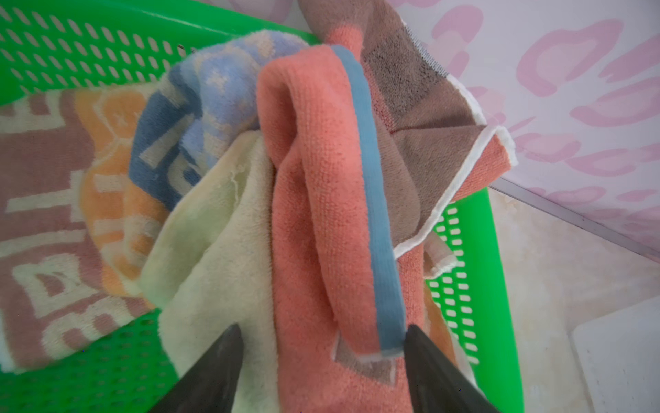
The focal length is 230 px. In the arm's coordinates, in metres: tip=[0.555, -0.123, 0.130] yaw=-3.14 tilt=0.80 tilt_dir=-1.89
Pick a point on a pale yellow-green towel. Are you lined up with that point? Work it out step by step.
Pale yellow-green towel: pixel (214, 250)
Spot straight below the gripper: (312, 334)
Offset right in the image ≈ -0.044 m
Offset up in the image ≈ 0.034 m
Image right, in the arm's axes = (cos(yaw), sin(yaw)) = (cos(-3.14), sin(-3.14)) = (-1.000, -0.002)
Image up, in the arm's axes = (-sin(yaw), cos(yaw)) = (0.002, -1.000)
Move = offset right · image right + offset up · image up = -0.044 · (-1.000, -0.002) + 0.034 · (0.002, -1.000) = (0.044, -0.034) m
New position = tip + move = (0.555, -0.123) + (0.044, -0.034) = (0.599, -0.157) m
Length of the move = √(0.044² + (-0.034)²) = 0.056 m
Lined up (within 0.02 m)? 0.056 ≥ 0.02, so no
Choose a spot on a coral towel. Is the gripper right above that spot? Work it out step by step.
Coral towel: pixel (314, 214)
Spot straight below the gripper: (312, 334)
Offset right in the image ≈ -0.005 m
Offset up in the image ≈ 0.047 m
Image right, in the arm's axes = (cos(yaw), sin(yaw)) = (cos(-3.14), sin(-3.14)) = (-1.000, -0.002)
Image up, in the arm's axes = (-sin(yaw), cos(yaw)) = (0.002, -1.000)
Move = offset right · image right + offset up · image up = -0.005 · (-1.000, -0.002) + 0.047 · (0.002, -1.000) = (0.005, -0.047) m
New position = tip + move = (0.555, -0.123) + (0.005, -0.047) = (0.560, -0.170) m
Length of the move = √(0.005² + (-0.047)²) = 0.047 m
Lined up (within 0.02 m)? 0.047 ≥ 0.02, so no
